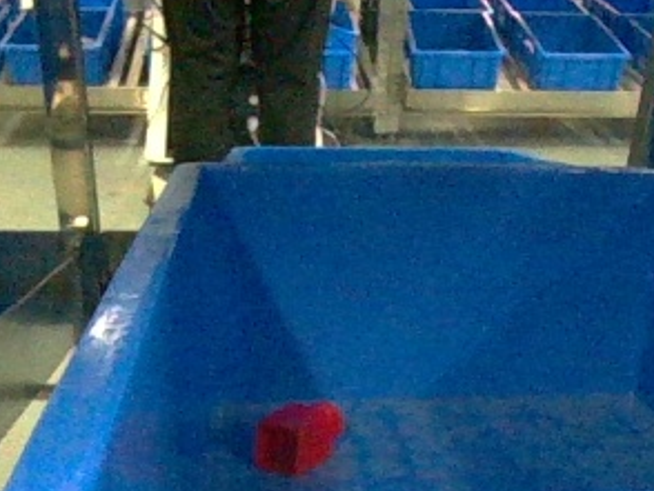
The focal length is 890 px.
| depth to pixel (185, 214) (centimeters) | 44.8 |
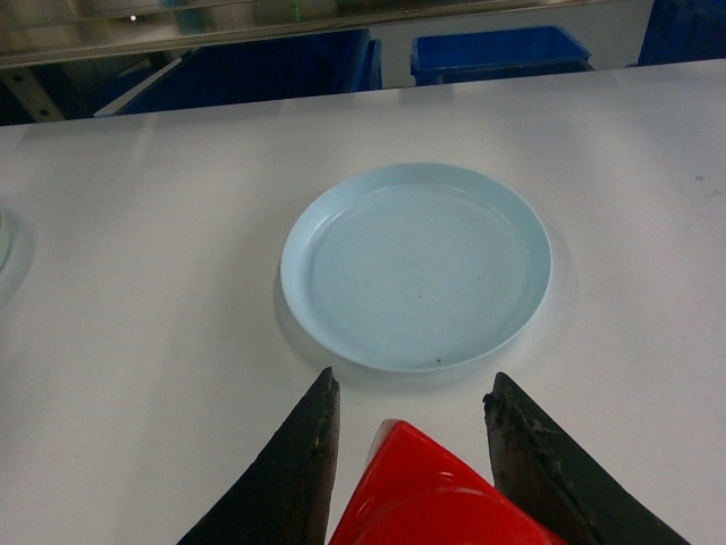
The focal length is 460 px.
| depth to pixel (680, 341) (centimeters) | 28.0 |
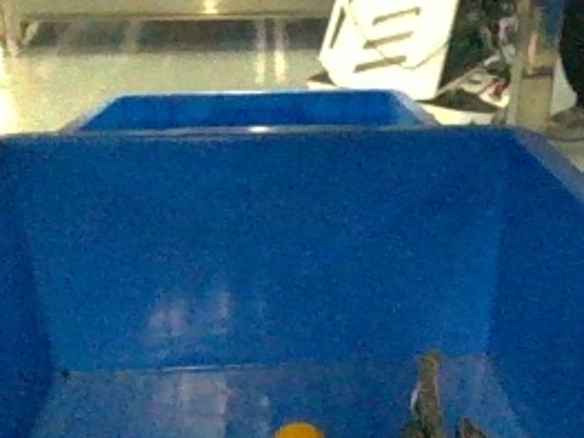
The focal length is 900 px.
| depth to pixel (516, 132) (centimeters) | 59.0 |
